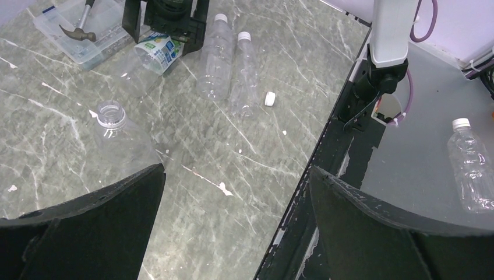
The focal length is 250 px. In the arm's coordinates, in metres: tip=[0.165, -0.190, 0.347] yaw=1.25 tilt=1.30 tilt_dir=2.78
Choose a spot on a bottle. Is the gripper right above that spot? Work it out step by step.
Bottle: pixel (216, 52)
Going straight down, the gripper lands at: (215, 224)
Error right in the image ≈ -0.019 m
Error up in the image ≈ 0.332 m
Image right, in the arm's axes = (cos(yaw), sin(yaw)) = (cos(1.25), sin(1.25)) = (0.315, 0.949)
Image up, in the arm's axes = (-sin(yaw), cos(yaw)) = (-0.949, 0.315)
Move = error right · image right + error up · image up = -0.019 · (0.315, 0.949) + 0.332 · (-0.949, 0.315) = (-0.321, 0.087) m
Target = tip + move = (0.165, -0.190) + (-0.321, 0.087) = (-0.156, -0.103) m
Distance to move = √((-0.321)² + 0.087²) = 0.333 m
Lined up (within 0.02 m)? 0.333 ≥ 0.02, so no
